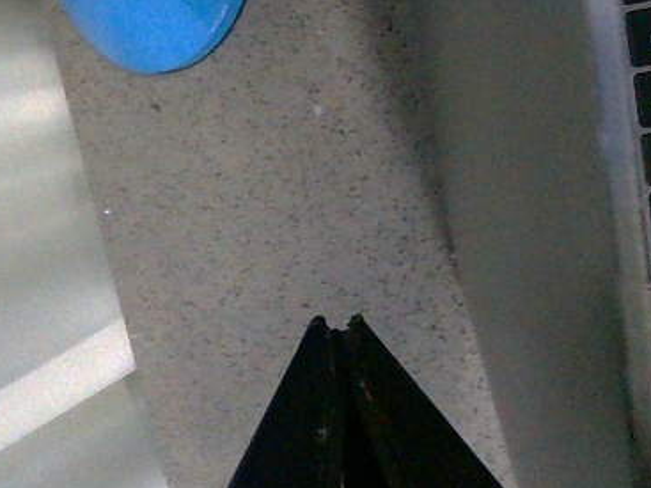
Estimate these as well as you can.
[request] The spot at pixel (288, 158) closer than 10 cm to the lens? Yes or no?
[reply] No.
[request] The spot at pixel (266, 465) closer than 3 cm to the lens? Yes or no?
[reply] No.
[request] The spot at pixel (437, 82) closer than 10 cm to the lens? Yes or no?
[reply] No.
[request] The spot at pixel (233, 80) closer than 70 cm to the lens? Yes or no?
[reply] Yes.
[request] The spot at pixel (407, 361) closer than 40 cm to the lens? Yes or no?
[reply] Yes.
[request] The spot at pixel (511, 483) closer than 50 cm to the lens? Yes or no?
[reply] Yes.
